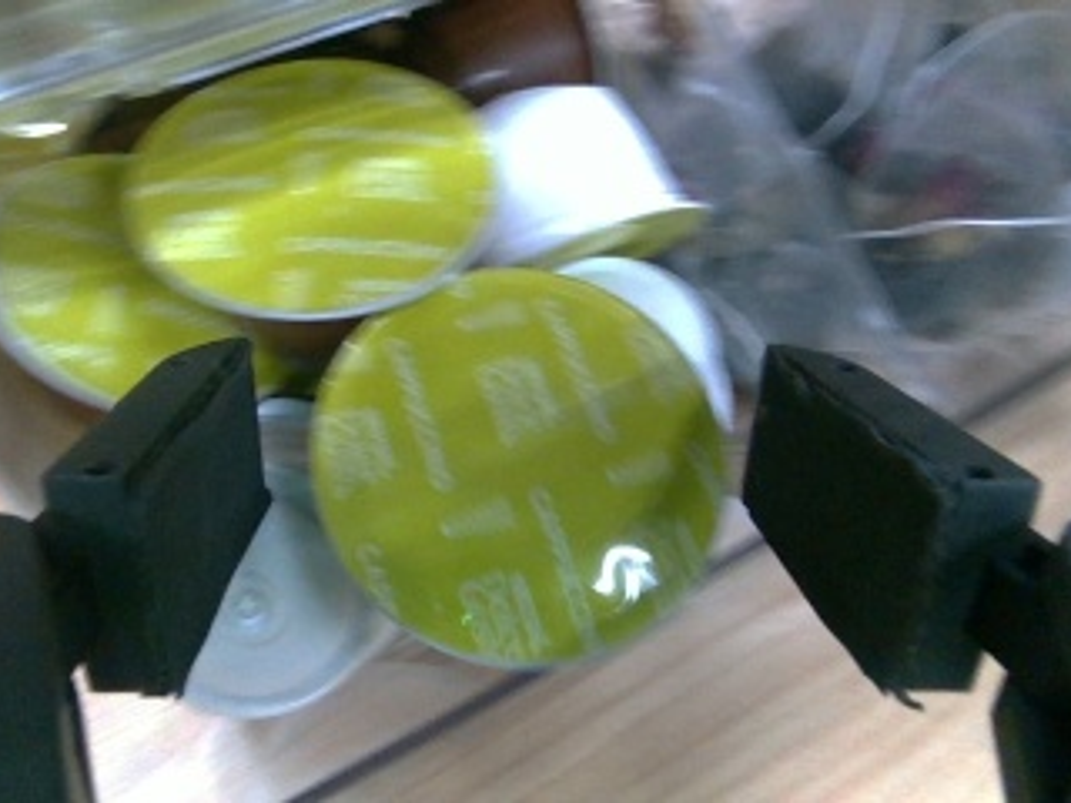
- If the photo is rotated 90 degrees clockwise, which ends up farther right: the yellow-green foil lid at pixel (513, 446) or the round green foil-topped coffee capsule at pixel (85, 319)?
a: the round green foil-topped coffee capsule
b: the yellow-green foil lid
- a
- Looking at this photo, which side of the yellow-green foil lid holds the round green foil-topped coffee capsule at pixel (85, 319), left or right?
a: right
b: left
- b
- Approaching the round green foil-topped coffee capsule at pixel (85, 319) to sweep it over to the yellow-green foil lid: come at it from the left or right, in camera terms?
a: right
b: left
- b
